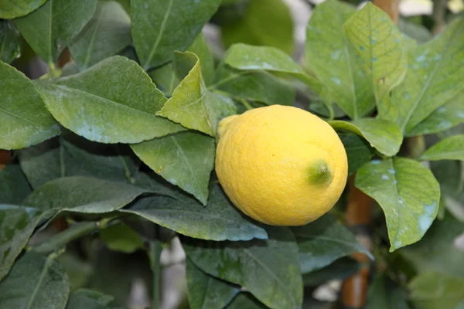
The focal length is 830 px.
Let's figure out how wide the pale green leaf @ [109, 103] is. Approx. 5.0 cm
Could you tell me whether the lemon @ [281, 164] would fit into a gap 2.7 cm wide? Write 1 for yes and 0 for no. 0
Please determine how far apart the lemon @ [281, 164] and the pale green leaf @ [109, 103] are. Approx. 11.0 cm
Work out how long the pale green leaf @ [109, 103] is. Approx. 8.4 cm
